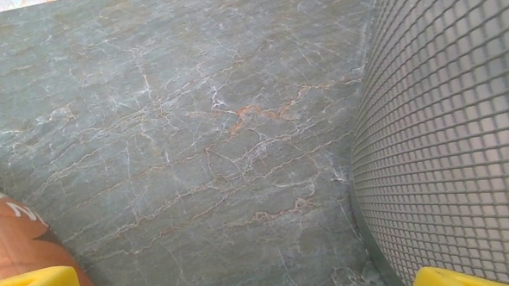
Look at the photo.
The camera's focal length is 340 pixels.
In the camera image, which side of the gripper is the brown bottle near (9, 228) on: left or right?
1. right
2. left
2.
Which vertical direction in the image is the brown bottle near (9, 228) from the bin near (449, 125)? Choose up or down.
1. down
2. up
1.
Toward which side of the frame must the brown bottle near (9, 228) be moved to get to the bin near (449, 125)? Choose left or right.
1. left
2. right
2.
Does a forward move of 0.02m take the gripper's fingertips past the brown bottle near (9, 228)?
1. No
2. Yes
1.
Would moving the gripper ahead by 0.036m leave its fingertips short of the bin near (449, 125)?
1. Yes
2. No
2.
